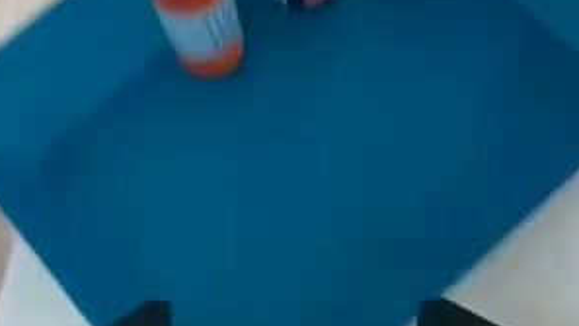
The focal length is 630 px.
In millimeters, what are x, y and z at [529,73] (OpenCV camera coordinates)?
(112, -42, 311)

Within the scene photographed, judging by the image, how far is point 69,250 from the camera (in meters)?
0.250

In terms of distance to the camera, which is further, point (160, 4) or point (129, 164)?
point (129, 164)

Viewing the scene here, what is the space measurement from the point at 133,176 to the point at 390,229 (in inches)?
4.88

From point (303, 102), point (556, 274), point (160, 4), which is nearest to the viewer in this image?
point (160, 4)

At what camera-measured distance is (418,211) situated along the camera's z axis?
0.293 metres

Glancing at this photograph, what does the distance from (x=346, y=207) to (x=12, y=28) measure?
0.645 feet

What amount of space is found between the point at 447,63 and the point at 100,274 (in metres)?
0.192

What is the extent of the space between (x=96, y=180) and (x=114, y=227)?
25 millimetres

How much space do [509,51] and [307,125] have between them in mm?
103

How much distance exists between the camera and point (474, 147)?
301 mm

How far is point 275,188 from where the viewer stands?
0.298 m

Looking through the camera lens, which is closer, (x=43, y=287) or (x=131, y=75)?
(x=43, y=287)

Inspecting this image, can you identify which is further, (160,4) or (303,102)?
(303,102)

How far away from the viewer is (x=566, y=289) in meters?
0.282

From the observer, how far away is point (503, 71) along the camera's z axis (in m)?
0.312

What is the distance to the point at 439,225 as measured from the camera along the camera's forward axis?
0.954 ft

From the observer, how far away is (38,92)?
0.879 ft

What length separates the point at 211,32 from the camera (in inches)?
10.70

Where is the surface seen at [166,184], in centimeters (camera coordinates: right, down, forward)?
(-5.9, 1.1, 30.0)

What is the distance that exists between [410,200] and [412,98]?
5.0 centimetres

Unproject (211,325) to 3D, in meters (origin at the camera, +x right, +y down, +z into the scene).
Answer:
(-0.035, 0.073, 0.279)

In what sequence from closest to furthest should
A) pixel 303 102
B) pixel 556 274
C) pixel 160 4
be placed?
pixel 160 4 < pixel 556 274 < pixel 303 102
